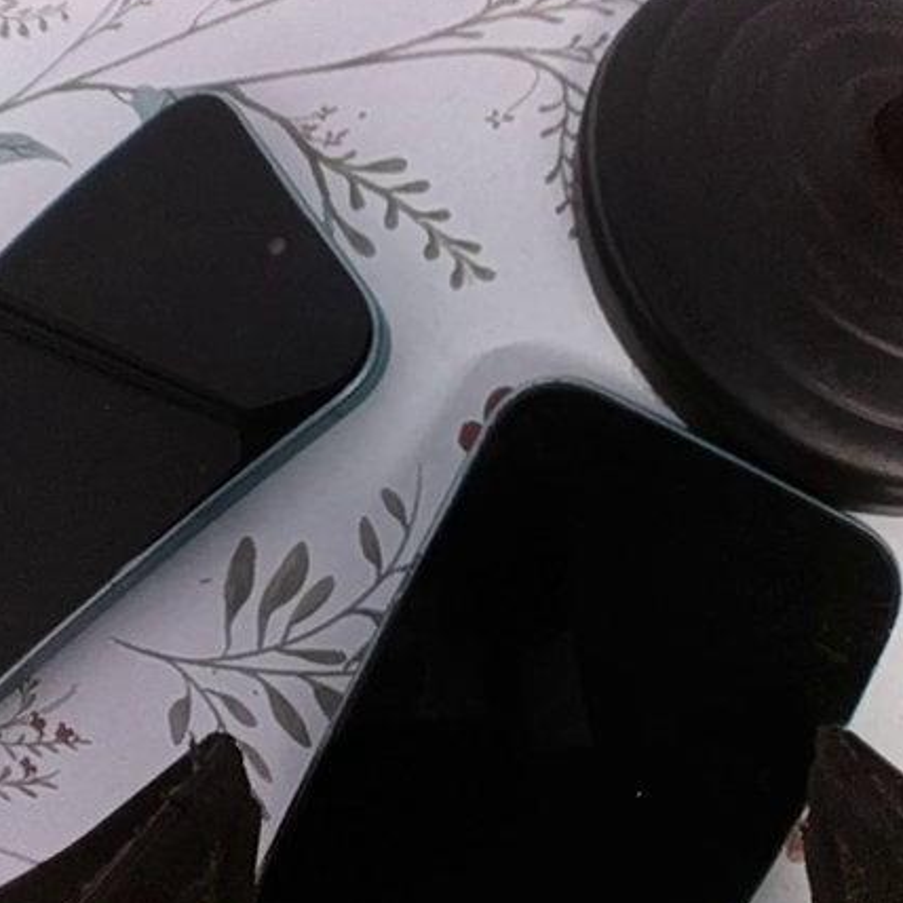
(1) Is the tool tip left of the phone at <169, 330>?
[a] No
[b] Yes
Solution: a
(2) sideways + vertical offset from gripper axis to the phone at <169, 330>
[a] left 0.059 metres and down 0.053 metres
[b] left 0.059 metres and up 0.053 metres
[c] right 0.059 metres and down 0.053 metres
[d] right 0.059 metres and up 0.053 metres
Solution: b
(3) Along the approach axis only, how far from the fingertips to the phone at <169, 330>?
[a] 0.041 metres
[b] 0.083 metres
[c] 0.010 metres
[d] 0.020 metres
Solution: a
